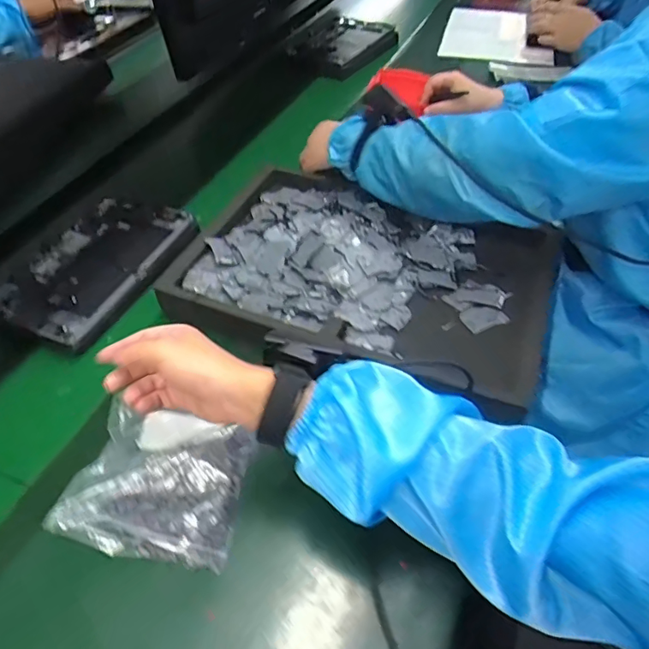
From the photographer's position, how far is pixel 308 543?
448 millimetres

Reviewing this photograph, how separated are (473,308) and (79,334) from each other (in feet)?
1.50

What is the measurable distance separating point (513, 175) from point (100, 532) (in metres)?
0.51

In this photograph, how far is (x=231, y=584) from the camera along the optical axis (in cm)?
41.8

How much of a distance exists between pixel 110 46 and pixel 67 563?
3.788ft

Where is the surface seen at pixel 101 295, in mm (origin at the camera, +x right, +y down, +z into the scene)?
(-278, -36, 631)

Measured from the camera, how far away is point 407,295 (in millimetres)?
601

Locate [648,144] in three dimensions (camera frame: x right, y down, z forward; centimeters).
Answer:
(26.9, -15.0, 41.9)

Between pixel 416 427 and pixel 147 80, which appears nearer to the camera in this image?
pixel 416 427

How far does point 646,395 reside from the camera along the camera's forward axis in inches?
27.74

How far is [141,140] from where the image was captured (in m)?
1.02

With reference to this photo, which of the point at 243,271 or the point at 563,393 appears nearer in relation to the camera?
the point at 243,271

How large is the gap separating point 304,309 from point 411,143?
0.23 metres

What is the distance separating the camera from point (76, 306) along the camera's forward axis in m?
0.62

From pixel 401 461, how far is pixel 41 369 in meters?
0.42

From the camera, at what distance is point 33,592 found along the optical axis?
1.352 feet

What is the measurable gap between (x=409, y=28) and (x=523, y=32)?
31.9 cm

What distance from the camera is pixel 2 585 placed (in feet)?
1.36

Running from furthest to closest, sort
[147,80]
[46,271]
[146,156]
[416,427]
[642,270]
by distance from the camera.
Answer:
[147,80] > [146,156] > [46,271] > [642,270] > [416,427]

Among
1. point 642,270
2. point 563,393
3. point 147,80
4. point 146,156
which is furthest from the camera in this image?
point 147,80

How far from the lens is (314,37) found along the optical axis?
1140 millimetres

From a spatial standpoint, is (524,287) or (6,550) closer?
(6,550)

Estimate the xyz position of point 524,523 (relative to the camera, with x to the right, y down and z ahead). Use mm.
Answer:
(127, 127, 322)
